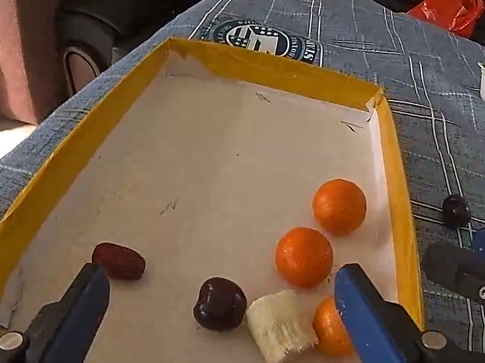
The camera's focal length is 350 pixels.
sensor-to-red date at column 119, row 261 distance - 188 millimeters
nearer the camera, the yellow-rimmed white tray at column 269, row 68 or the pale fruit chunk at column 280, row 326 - the pale fruit chunk
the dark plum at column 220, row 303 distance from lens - 170 millimeters
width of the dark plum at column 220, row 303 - 26 millimeters
